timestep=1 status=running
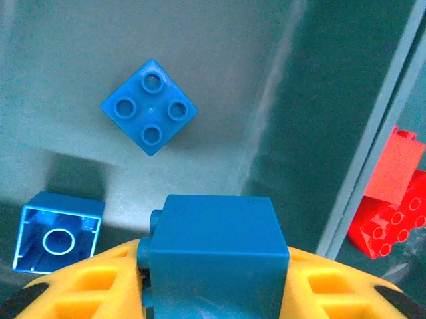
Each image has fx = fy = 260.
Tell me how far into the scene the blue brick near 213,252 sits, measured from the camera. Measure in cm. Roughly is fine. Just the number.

7

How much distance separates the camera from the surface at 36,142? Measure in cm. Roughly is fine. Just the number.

13

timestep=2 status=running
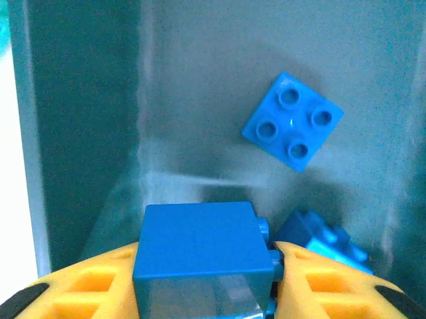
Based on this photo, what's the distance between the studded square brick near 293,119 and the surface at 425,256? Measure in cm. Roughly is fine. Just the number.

10

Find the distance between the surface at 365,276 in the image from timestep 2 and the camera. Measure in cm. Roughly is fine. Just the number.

7

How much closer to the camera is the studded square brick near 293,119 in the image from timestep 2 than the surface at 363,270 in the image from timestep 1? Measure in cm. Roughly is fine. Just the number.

9

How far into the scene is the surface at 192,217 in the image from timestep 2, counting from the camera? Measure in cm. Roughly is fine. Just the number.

9

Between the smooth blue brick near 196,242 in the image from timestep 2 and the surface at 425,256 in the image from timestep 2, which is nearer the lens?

smooth blue brick near 196,242 in the image from timestep 2

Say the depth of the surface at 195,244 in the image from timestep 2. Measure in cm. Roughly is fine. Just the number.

8

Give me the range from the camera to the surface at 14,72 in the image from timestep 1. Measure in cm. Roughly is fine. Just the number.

12

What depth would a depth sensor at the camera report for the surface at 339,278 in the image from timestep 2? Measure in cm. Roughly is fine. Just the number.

7

